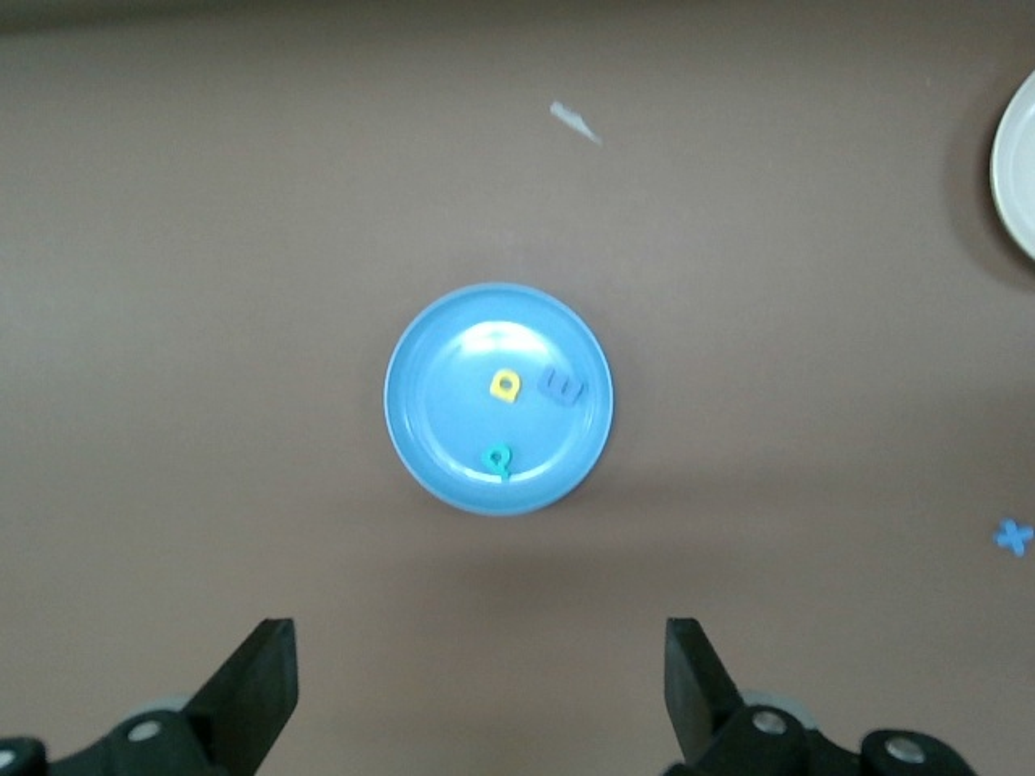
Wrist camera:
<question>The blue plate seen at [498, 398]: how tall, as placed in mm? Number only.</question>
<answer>22</answer>
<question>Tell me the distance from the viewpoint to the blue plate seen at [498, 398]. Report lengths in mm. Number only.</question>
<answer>553</answer>
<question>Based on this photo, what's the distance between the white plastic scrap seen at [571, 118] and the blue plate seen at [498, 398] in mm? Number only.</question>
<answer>250</answer>
